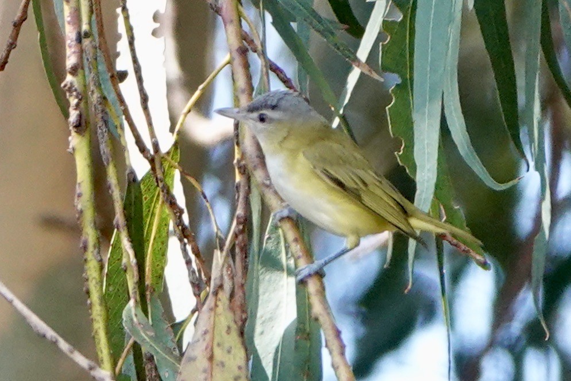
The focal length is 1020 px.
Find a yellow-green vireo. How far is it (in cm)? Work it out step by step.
Location: (328, 175)
Endpoints: (220, 108), (479, 244)
Size in the image = √((479 − 220)² + (244 − 108)²) = 293 px
True size ≈ 14.0 cm
Distance = focal length × true size ÷ size in the image = 1020 × 14.0 ÷ 293 = 48.7 cm
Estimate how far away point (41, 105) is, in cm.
56.4
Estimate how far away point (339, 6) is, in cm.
47.7
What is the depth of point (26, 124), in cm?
55.8
